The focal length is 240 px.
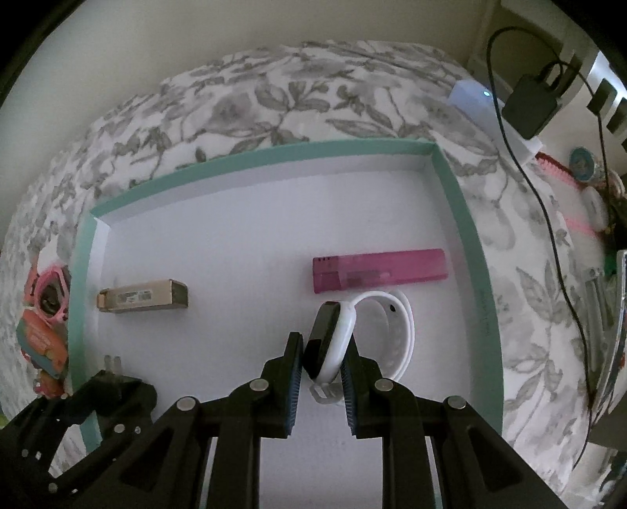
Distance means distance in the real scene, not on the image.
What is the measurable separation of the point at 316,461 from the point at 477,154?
0.27 metres

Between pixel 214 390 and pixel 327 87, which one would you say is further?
pixel 327 87

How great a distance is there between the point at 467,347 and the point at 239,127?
24.9cm

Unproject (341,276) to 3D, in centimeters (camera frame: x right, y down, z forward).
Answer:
(1.3, 0.0, 12.9)

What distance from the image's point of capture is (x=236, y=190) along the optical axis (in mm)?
160

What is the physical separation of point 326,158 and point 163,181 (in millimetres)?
119

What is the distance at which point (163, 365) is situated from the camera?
13.0 cm

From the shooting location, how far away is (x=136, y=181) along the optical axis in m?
0.17

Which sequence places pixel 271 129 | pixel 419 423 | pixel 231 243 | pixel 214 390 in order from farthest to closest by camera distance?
pixel 271 129, pixel 231 243, pixel 214 390, pixel 419 423

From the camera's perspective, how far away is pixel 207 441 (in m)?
0.06

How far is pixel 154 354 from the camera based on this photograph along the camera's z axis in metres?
0.13

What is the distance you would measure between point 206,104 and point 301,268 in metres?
0.23

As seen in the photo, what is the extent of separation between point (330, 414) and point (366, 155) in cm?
16.3

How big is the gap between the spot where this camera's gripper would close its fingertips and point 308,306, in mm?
22

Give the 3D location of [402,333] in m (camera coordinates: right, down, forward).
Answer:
(0.046, 0.032, 0.124)

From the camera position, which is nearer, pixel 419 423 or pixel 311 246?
pixel 419 423

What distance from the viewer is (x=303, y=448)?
115mm

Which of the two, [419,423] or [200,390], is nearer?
[419,423]

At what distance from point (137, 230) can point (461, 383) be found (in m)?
0.26

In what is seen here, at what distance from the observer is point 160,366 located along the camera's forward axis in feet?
0.43

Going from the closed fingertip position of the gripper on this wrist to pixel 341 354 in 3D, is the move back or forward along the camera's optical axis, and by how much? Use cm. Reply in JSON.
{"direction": "back", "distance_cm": 3.7}

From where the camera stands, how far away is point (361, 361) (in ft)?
0.29

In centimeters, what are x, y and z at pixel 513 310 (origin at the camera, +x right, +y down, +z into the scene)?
(14.2, 2.5, 13.1)

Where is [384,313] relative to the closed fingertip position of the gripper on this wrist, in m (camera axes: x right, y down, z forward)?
(0.037, -0.015, 0.004)

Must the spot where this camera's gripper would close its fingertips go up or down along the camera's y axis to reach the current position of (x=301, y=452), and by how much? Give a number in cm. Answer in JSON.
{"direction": "down", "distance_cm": 6.7}

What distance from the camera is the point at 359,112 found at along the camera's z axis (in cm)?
18.1

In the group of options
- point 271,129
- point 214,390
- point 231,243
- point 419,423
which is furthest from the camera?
point 271,129
